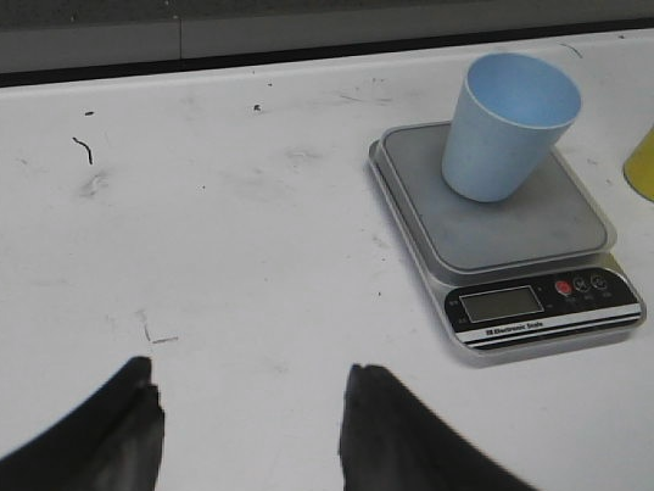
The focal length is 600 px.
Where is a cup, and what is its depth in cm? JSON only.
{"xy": [507, 123], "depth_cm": 36.8}
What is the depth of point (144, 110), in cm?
52.6
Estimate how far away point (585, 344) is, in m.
0.417
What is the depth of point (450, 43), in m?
0.624
